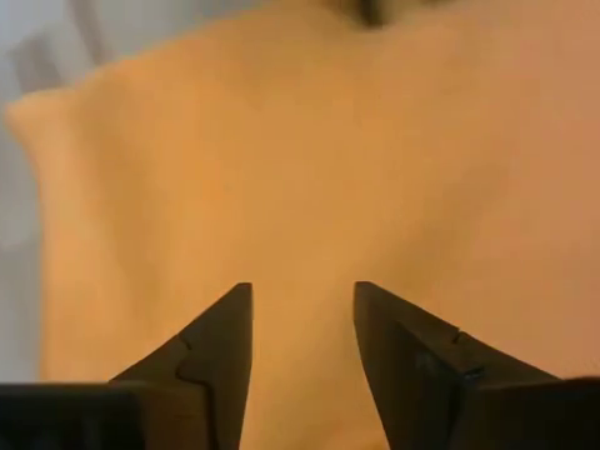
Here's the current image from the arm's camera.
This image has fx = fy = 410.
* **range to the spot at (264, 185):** 16.3 centimetres
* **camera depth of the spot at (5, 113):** 20.3 centimetres
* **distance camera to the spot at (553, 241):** 13.8 centimetres
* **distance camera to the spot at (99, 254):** 17.1 centimetres
